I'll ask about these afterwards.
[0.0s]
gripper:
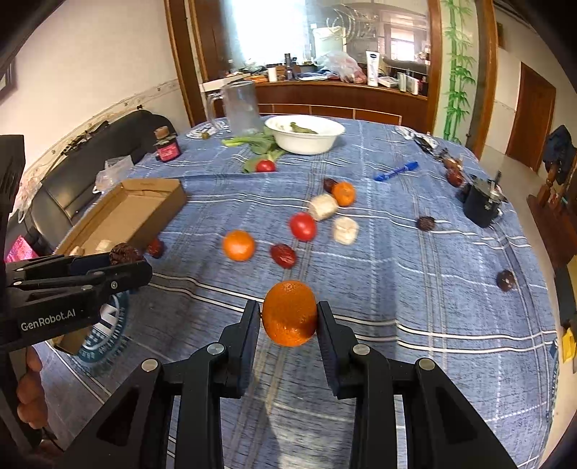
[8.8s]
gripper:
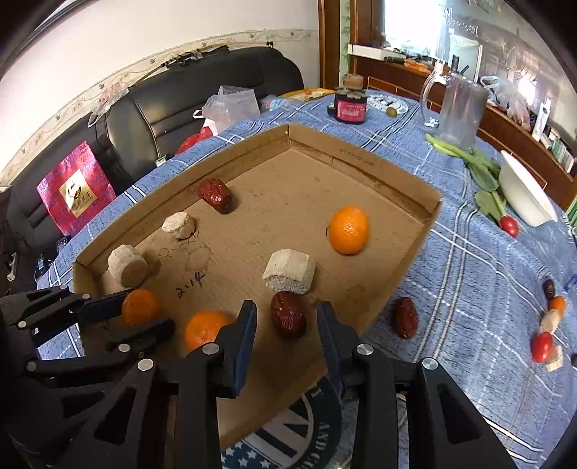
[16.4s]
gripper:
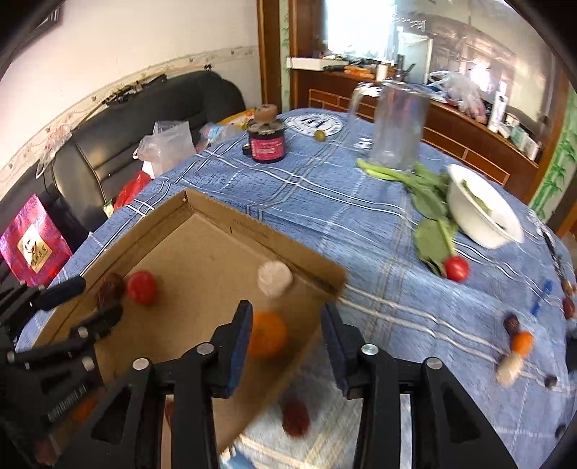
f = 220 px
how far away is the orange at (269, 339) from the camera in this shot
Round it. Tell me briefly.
Looks like 14 centimeters.
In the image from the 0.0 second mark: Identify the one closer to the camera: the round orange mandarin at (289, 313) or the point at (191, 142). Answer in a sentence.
I'd say the round orange mandarin at (289, 313).
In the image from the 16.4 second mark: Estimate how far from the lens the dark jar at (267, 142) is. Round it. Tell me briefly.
About 30 centimeters.
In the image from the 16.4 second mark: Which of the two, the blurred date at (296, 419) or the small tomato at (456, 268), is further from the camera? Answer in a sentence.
That would be the small tomato.
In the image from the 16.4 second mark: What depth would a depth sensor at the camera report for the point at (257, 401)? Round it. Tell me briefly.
Looks like 13 centimeters.
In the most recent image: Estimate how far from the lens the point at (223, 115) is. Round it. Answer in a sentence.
It's roughly 100 centimeters from the lens.
